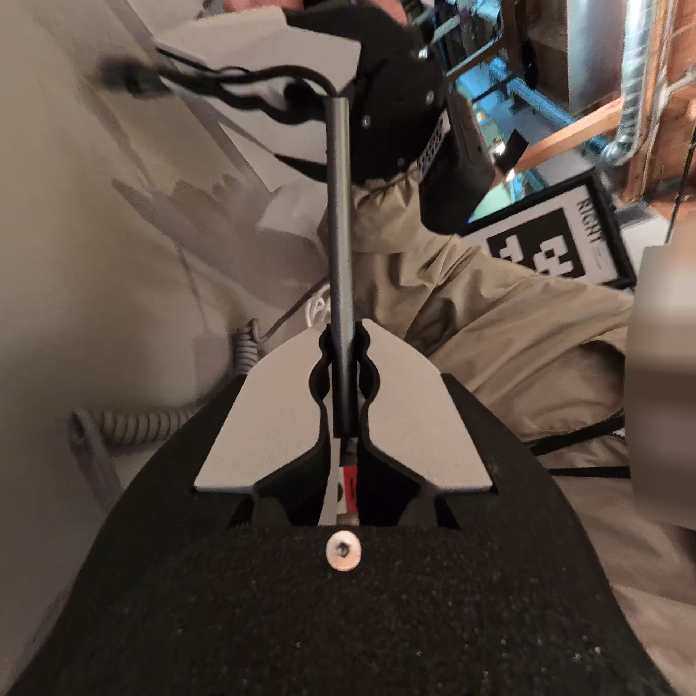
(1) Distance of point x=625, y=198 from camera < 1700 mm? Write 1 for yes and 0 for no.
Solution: 0
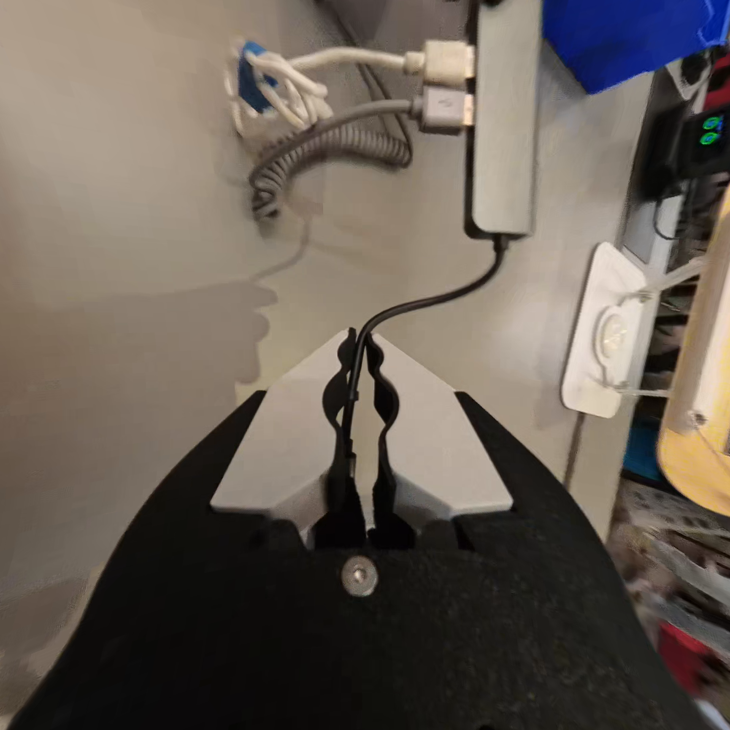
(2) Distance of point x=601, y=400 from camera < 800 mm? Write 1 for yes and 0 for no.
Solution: 1
